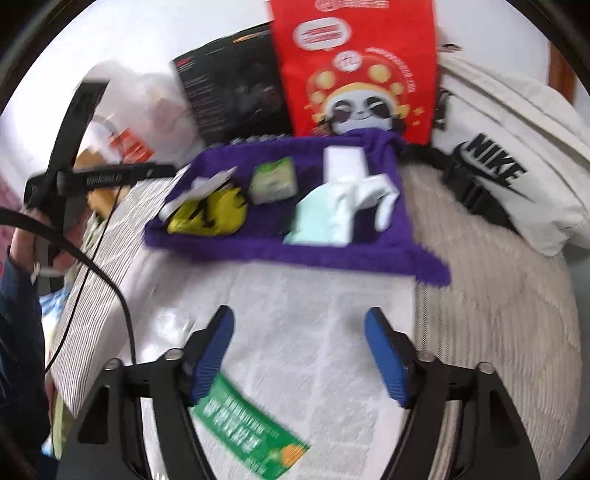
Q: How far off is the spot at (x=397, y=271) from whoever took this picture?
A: About 20.0 centimeters.
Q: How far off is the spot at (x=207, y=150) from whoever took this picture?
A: The camera is 36.9 centimeters from the spot at (x=207, y=150).
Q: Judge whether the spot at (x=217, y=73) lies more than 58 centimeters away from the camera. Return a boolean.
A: False
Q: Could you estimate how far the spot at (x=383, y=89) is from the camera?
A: Looks like 24.9 centimeters.
